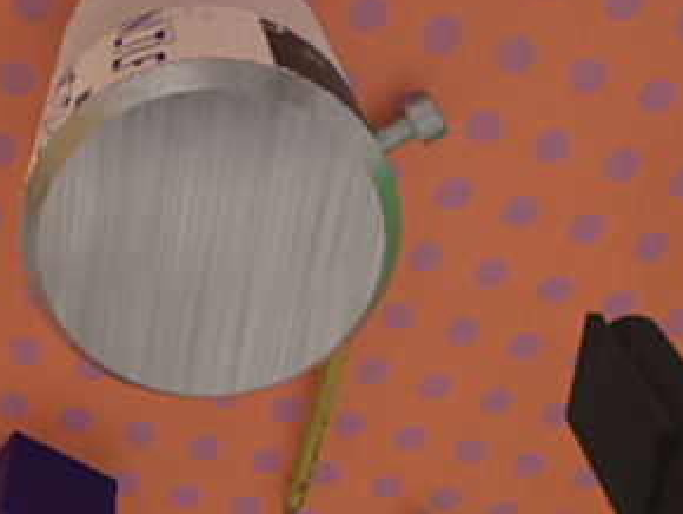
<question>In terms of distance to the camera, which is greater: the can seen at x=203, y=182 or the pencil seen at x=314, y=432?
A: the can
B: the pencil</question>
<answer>B</answer>
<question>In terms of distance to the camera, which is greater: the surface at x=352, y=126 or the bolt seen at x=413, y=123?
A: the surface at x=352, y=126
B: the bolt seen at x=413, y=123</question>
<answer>B</answer>
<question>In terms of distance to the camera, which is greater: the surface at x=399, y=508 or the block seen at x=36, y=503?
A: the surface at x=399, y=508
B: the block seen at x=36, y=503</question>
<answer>A</answer>
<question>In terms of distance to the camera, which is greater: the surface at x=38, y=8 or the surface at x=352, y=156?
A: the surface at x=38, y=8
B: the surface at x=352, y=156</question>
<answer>A</answer>
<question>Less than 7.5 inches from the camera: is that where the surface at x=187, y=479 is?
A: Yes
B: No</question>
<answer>B</answer>
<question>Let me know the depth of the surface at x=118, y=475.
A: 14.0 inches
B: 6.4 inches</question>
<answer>A</answer>
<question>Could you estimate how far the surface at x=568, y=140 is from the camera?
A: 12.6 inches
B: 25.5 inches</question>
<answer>A</answer>
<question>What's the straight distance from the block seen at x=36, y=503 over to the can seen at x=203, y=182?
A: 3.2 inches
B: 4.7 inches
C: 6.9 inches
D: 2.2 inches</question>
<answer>C</answer>
